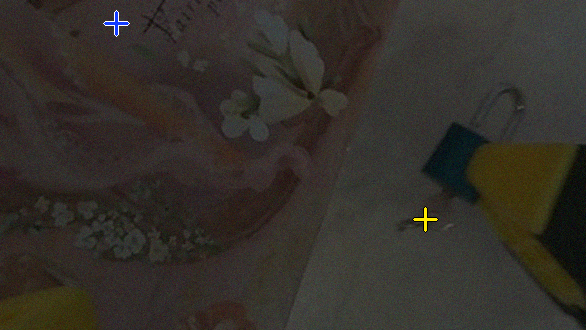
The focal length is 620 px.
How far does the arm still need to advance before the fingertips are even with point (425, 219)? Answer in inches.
6.7
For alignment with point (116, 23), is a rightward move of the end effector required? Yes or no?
no
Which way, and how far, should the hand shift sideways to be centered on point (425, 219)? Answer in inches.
right 0.9
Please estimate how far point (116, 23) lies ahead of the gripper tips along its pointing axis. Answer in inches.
2.0
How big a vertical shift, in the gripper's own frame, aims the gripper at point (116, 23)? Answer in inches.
up 1.1
